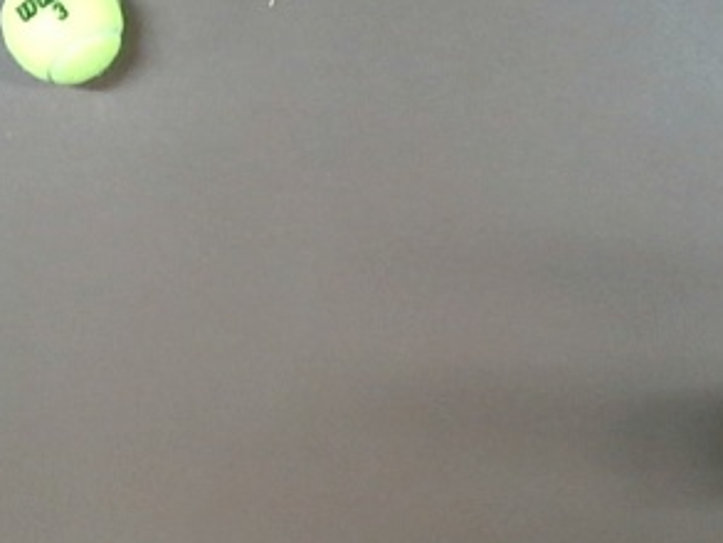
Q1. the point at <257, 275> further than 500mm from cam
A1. Yes

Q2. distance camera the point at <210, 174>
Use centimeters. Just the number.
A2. 60.4

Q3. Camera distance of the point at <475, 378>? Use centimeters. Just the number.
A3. 63.9

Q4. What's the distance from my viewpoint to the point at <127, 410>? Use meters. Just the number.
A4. 0.625

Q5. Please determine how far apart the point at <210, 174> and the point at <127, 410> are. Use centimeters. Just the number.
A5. 16.7

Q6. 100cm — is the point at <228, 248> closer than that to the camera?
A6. Yes

